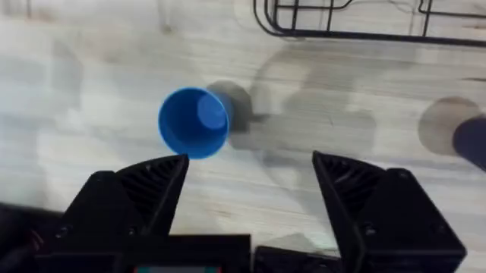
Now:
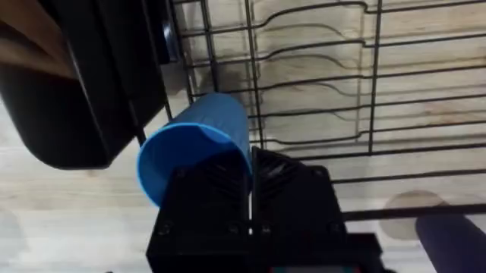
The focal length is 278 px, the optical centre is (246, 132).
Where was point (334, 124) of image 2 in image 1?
[394, 14]
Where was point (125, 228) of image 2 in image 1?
hidden
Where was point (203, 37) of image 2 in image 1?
out of view
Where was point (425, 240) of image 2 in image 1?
[464, 139]
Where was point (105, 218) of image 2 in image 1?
[163, 81]
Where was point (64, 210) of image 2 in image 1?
[129, 66]
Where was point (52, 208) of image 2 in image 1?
[118, 63]
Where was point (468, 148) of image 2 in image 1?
out of view
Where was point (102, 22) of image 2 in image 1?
out of view
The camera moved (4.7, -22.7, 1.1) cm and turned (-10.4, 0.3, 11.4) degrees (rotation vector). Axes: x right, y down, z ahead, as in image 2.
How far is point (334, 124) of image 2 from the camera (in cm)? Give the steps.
Match in image 1: (394, 14)
Lens distortion: small
Without the rotation = (394, 14) rotated by (10.4, -0.3, -11.4) degrees = (374, -82)
Disparity in y = -82 - 124 = -206 px
Pixels from centre = -82 - 132 = -214 px
Depth = (focal length * move down - pixels from centre * move ahead) / disparity = (278 * (-22.7) - (-214) * 1.1) / (-206) = (-6310.6 - (-235.4)) / (-206) = -6075.2 / (-206) = 29.5 cm
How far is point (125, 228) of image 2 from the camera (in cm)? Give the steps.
Match in image 1: hidden, so can't triangulate
Depth by eye: about 36.7 cm
